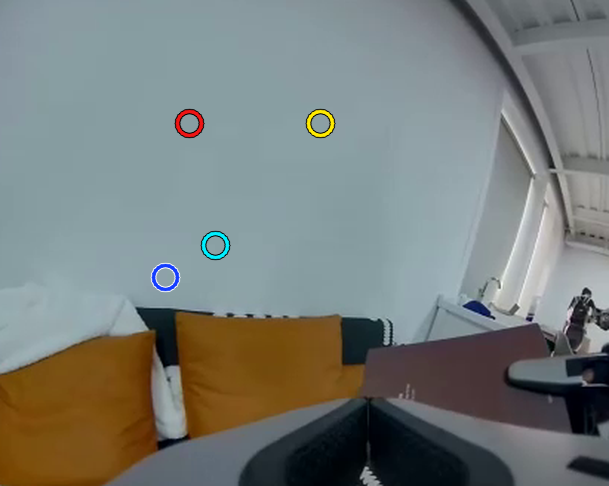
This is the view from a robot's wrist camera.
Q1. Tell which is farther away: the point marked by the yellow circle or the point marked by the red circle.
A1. the point marked by the yellow circle

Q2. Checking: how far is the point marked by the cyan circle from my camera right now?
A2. 718 mm

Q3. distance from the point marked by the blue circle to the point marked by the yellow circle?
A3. 723 mm

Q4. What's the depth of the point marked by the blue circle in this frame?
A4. 662 mm

